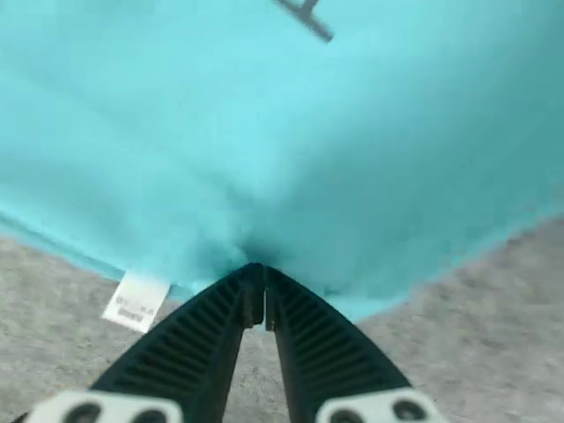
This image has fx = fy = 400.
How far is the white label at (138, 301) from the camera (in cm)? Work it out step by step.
True size ~ 1.9 cm
Edge pixels: (116, 289), (157, 312)
Apparent size = sqrt((157 - 116)**2 + (312 - 289)**2) = 47 px
Distance = focal length * true size / apparent size = 400 * 1.9 / 47 = 16.2 cm
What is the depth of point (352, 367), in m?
0.089
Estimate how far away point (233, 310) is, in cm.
10.9
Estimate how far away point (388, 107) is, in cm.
12.1
